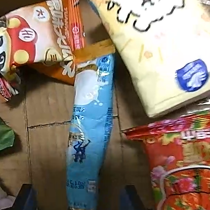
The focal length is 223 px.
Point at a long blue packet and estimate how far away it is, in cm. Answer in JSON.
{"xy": [90, 134], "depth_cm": 13.7}
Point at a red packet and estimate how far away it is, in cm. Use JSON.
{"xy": [192, 173], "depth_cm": 11.8}
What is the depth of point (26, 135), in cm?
16.3
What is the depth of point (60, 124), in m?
0.157
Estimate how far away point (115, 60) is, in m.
0.144
